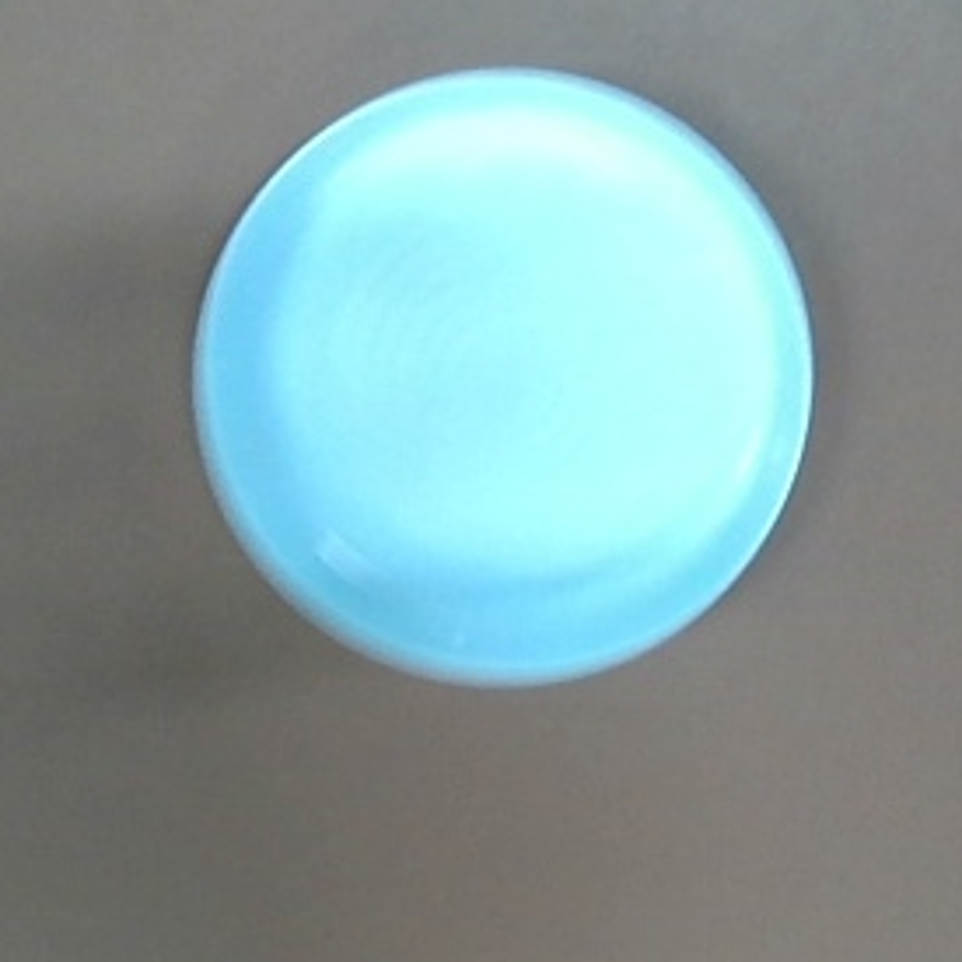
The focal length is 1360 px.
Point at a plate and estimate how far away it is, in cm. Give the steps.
Pixel: (508, 379)
Edge pixels: (194, 377), (813, 377)
Size in pixels = 813 - 194 = 619 px
Physical size ≈ 18.9 cm
Distance = focal length * physical size / size in pixels = 1360 * 18.9 / 619 = 41.5 cm
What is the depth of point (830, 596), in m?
0.456
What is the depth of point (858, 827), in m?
0.486
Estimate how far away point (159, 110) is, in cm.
39.7
